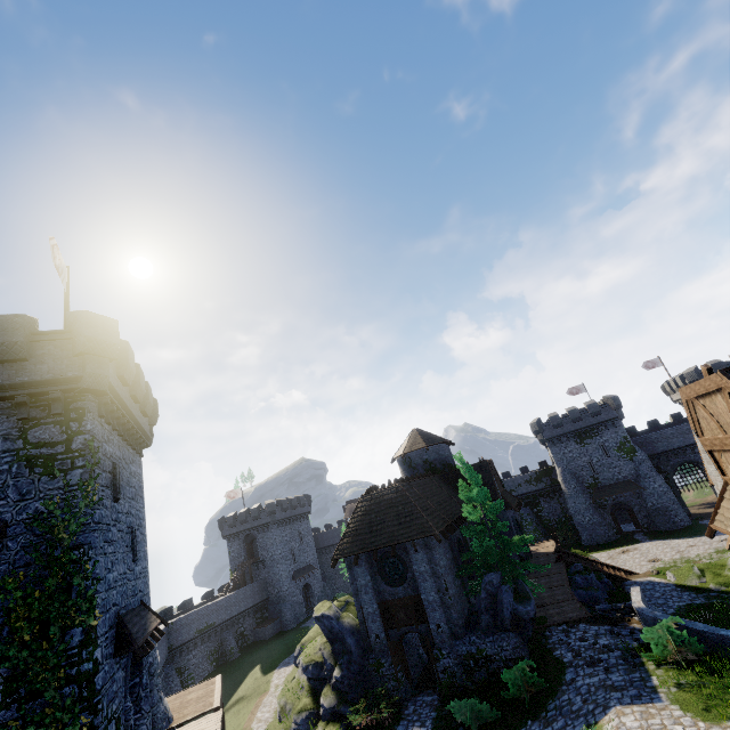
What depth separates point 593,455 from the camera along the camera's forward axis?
50.1 meters

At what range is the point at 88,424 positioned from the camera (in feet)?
45.9

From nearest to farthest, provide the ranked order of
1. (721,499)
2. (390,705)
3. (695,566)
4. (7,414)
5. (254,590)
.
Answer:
(721,499) → (7,414) → (390,705) → (695,566) → (254,590)

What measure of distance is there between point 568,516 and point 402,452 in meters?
33.4

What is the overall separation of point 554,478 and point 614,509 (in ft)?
25.4

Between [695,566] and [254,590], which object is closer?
[695,566]

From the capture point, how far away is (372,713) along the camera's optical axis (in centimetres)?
1772

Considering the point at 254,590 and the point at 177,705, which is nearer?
the point at 177,705

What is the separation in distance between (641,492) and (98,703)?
56843 millimetres

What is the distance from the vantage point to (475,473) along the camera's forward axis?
930 inches

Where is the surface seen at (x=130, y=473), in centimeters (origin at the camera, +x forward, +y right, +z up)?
(1895, -1217, -566)

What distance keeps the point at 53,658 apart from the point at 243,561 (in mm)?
51205

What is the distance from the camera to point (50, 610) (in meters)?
11.4

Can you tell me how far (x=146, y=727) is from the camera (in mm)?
15477

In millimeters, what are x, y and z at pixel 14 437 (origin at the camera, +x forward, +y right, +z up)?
(13008, -12500, -2581)

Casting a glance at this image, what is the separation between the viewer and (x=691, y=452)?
48.4 m

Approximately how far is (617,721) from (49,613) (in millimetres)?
18417

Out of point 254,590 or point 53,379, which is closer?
point 53,379

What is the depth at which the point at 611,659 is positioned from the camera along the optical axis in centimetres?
1512

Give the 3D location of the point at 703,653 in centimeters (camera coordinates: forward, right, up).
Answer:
(1417, 1313, -1118)

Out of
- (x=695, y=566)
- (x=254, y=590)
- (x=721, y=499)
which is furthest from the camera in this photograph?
(x=254, y=590)

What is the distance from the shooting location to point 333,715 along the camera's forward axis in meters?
19.3

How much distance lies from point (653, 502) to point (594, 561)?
2268cm
